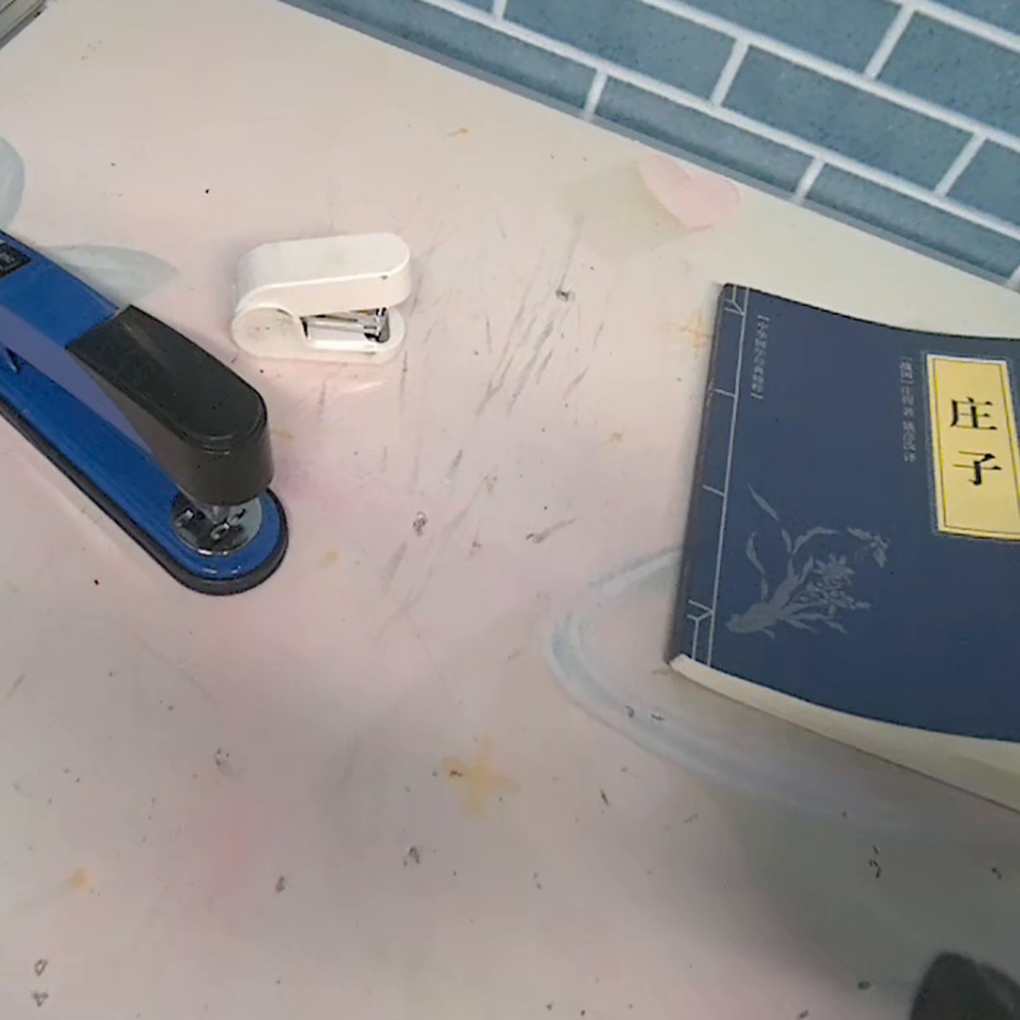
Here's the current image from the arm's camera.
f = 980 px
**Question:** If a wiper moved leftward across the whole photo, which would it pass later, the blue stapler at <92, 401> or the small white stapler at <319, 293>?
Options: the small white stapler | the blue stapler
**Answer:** the blue stapler

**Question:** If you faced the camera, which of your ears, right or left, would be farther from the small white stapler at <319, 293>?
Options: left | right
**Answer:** left

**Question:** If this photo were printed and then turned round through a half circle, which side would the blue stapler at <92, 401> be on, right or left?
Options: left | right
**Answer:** right

